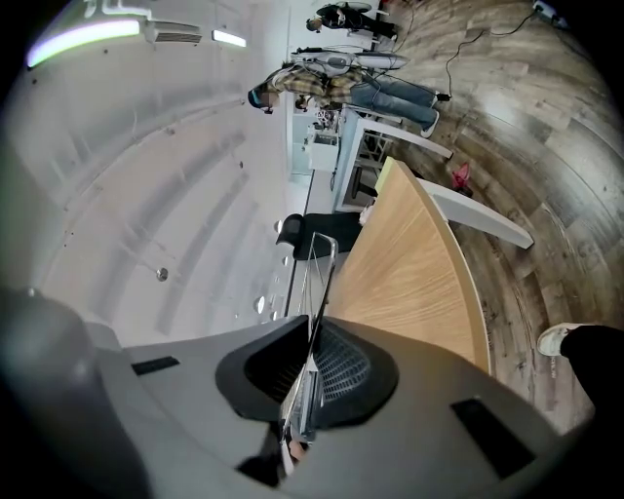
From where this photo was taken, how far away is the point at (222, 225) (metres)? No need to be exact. 3.7 meters
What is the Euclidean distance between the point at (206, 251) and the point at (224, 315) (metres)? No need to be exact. 2.0 meters
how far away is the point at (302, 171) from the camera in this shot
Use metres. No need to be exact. 5.4 meters
